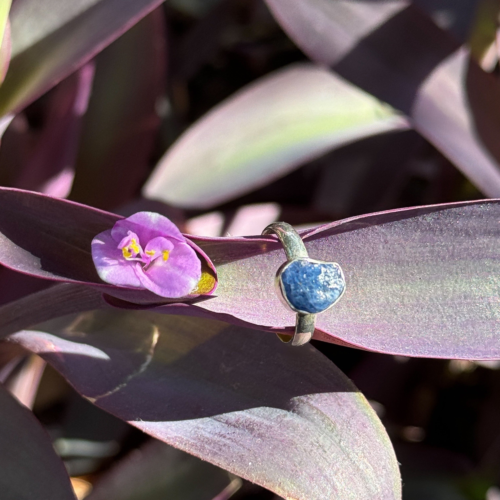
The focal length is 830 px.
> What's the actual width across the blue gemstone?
~11 millimeters
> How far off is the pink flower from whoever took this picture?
~146 millimeters
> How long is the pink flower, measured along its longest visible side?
~19 millimeters
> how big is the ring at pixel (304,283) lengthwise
~20 millimeters
